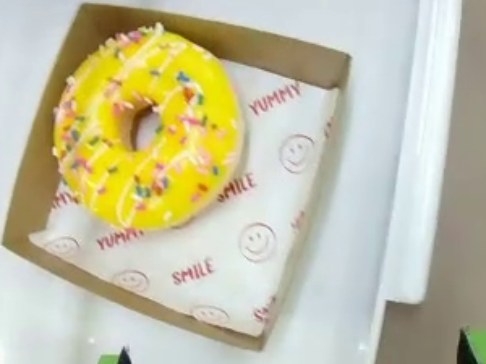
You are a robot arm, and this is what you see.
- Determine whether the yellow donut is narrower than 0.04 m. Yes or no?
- no
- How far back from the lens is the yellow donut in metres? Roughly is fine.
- 0.25 m
